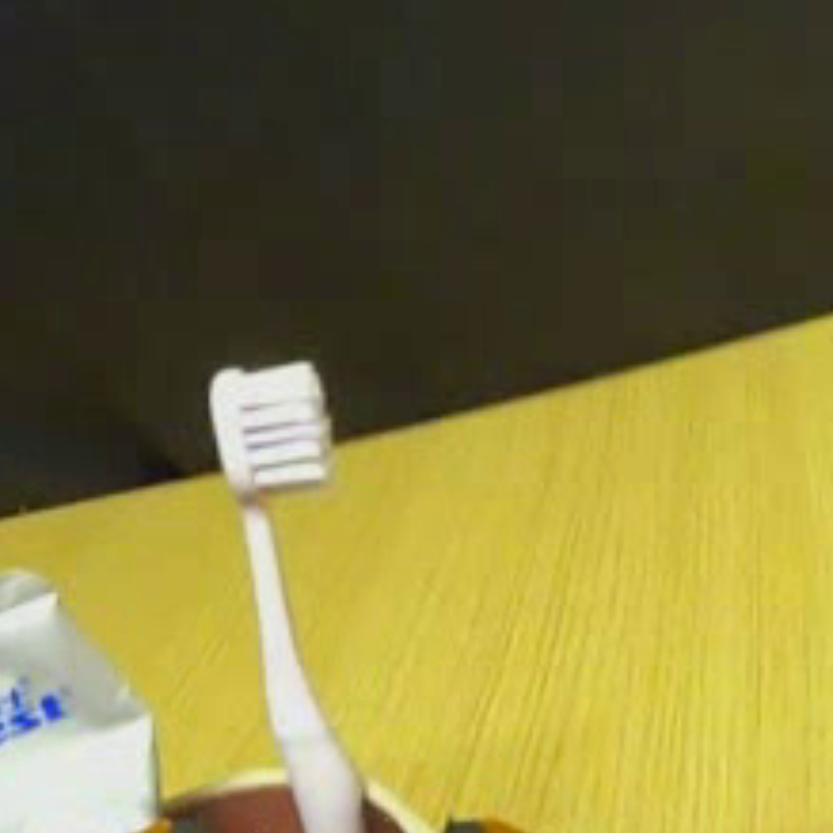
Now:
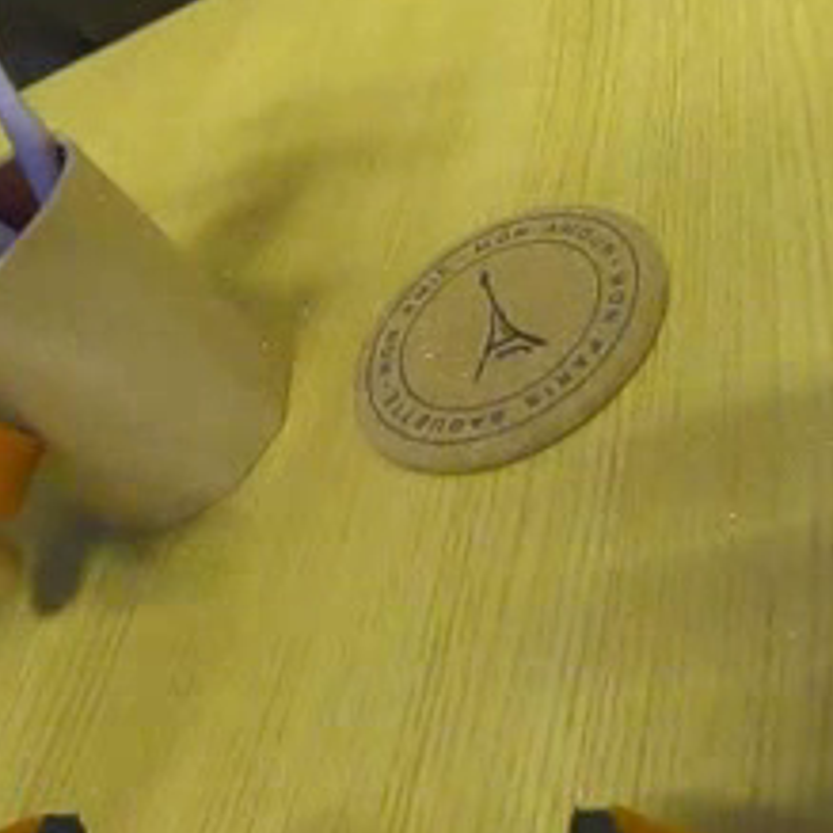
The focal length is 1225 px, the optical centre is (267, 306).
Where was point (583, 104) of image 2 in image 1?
out of view
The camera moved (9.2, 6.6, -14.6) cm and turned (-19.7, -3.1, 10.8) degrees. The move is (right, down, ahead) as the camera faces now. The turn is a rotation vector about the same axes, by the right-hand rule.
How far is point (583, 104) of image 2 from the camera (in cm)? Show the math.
Same point in image 1: out of view, so can't triangulate
Depth by eye ~ 36.2 cm
